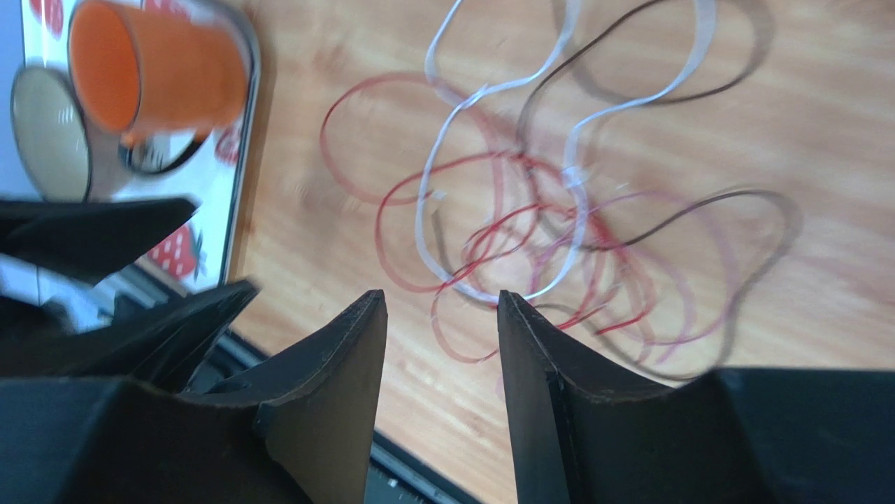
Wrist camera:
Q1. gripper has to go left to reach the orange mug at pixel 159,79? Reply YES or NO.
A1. YES

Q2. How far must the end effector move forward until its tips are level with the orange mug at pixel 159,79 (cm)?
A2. 19.3 cm

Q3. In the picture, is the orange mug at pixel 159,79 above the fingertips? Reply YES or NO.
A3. YES

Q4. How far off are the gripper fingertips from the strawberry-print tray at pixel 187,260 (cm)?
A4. 39.6 cm

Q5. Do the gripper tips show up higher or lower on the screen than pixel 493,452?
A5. higher

